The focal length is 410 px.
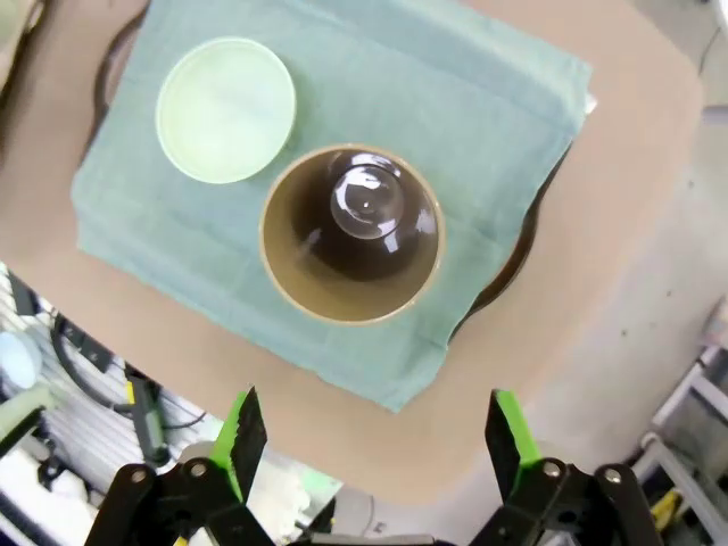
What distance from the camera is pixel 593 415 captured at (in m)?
1.45

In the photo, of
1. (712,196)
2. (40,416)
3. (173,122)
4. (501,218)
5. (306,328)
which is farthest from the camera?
(712,196)

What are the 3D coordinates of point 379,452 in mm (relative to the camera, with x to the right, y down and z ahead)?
(11, 184, 423)

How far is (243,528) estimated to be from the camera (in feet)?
0.24

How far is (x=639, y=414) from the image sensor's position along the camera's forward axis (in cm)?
144.2

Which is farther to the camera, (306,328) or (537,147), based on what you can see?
(306,328)

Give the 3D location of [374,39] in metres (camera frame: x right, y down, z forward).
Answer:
(0.004, -0.196, 0.293)

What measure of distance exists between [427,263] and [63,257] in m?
0.41

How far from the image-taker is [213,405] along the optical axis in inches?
16.52

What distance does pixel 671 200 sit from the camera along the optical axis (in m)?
1.16

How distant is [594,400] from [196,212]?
1598 millimetres

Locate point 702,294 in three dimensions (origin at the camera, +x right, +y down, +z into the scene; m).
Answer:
(1.316, 0.044, 1.256)

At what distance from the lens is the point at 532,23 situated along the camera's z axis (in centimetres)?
28.7

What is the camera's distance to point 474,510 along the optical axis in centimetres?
156.6

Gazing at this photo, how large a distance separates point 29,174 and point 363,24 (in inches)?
15.86

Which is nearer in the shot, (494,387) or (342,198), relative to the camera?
(342,198)

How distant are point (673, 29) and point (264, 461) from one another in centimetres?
169.4

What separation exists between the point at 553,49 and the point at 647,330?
4.659ft

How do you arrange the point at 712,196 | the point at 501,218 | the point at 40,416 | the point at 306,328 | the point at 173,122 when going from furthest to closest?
the point at 712,196 → the point at 40,416 → the point at 306,328 → the point at 501,218 → the point at 173,122

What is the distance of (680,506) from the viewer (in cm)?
114.1

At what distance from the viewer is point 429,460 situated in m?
0.42

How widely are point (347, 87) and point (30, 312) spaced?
67.3 cm

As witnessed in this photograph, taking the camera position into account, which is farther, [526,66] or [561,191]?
[561,191]
